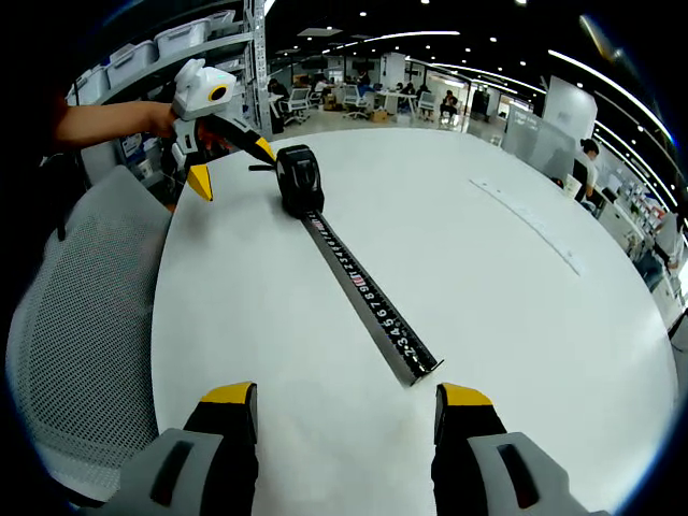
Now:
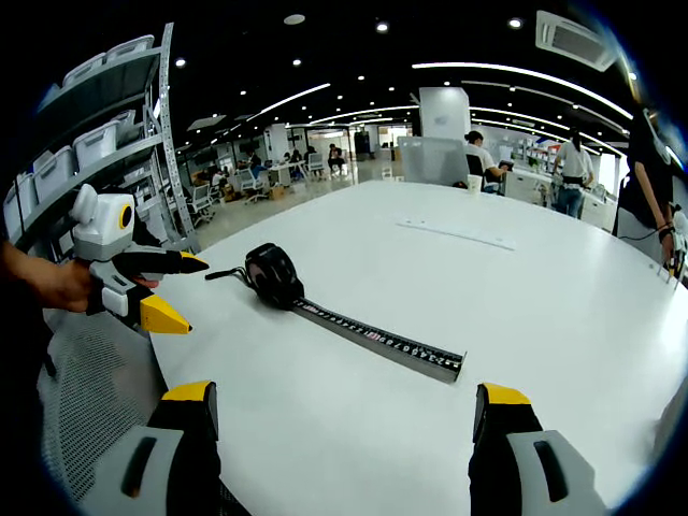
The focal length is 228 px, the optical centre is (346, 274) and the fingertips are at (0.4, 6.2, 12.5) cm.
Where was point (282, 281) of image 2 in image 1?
[299, 185]
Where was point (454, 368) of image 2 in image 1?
[417, 371]
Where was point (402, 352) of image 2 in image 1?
[374, 315]
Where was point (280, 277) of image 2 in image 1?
[297, 181]
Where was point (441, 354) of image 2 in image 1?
[415, 343]
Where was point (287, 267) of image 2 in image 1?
[307, 171]
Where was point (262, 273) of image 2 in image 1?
[283, 172]
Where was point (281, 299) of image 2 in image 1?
[293, 204]
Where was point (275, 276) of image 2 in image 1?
[294, 179]
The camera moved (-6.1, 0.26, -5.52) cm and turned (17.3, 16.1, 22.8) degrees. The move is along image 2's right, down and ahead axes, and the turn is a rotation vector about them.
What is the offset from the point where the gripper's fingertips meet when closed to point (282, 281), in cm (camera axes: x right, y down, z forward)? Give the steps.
Match in image 1: (299, 185)
Lens distortion: small
Corrected for the turn = (299, 185) rotated by (-17.3, -16.1, -22.8) degrees = (212, 290)
Shift in x = 212 - 282 = -70 px
Pixels from centre = 212 - 346 = -134 px
Depth = (focal length · move right - pixels from centre · move ahead) / shift = (228 · (-6.1) - (-134) · (-5.52)) / (-70) = (-1390.8 - 739.68) / (-70) = -2130.48 / (-70) = 30.4 cm
Right of the camera ≈ -8.9 cm
Down from the camera ≈ 0.9 cm
From the fingertips = (right, down, depth) - fingertips = (-8.9, 0.9, 30.4) - (0.4, 6.2, 12.5) = (-9.3, -5.3, 17.9) cm
Between the fingers? no
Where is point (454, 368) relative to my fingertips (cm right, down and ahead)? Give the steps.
Match in image 1: (417, 371)
Lens distortion: too large to triangulate
Estimated depth ≈ 18.7 cm
Right of the camera ≈ 10.2 cm
Down from the camera ≈ 9.0 cm
From the fingertips = (right, down, depth) - fingertips = (10.2, 9.0, 18.7) - (0.4, 6.2, 12.5) = (9.8, 2.8, 6.2) cm
Between the fingers? no
